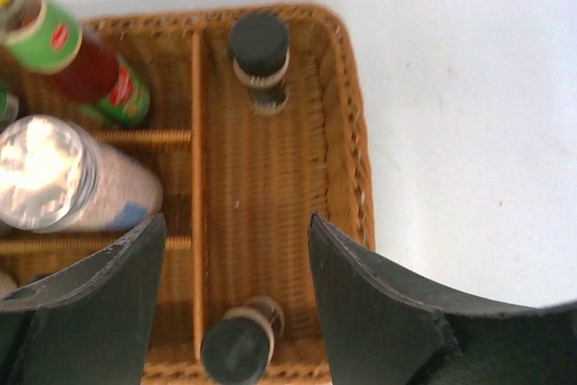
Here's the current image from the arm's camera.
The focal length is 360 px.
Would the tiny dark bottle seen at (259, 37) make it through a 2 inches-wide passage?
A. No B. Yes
B.
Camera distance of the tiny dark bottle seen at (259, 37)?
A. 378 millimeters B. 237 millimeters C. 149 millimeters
B.
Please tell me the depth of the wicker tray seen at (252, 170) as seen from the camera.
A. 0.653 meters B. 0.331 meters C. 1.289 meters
B.
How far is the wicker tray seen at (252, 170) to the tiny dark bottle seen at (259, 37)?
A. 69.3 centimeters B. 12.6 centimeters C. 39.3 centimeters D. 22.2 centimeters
B.
